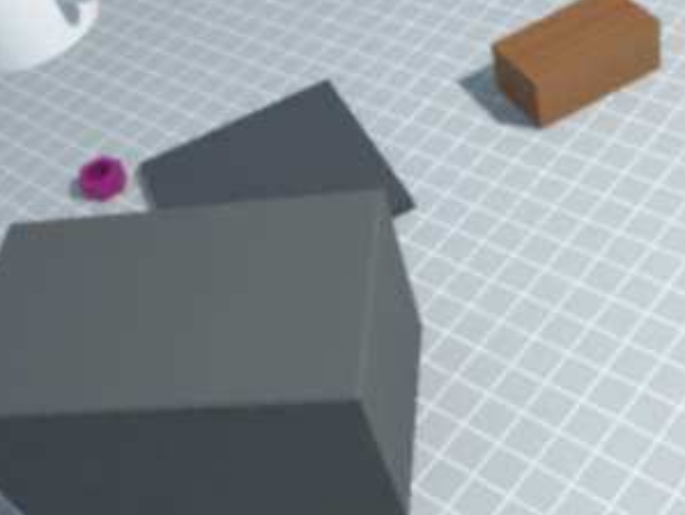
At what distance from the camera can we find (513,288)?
32.5 cm

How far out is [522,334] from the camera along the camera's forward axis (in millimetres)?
312

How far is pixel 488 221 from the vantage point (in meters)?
0.347

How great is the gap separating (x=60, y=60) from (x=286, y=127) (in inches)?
5.42

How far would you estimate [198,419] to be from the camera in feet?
0.812

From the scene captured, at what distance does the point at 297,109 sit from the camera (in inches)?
15.92

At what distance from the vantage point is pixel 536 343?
1.013ft

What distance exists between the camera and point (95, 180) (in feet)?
1.340

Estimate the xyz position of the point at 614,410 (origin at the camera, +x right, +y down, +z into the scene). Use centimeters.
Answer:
(7.8, 4.4, 28.7)

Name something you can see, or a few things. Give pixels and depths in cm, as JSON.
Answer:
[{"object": "tile", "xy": [276, 157], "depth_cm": 38.8}, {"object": "nut", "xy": [102, 178], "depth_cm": 41.0}, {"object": "box", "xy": [194, 369], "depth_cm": 25.1}, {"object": "block", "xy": [575, 56], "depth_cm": 36.0}]

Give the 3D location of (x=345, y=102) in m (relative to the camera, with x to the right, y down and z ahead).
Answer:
(0.002, -0.061, 0.408)

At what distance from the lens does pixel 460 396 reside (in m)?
0.303
